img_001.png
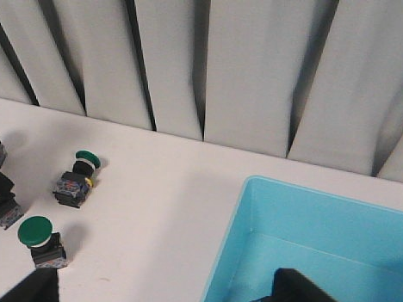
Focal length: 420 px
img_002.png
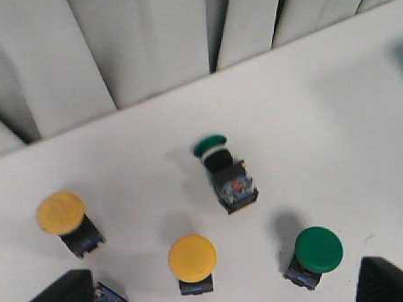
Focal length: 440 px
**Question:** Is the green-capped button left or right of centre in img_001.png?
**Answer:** Left.

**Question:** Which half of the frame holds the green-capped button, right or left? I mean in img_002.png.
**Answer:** Right.

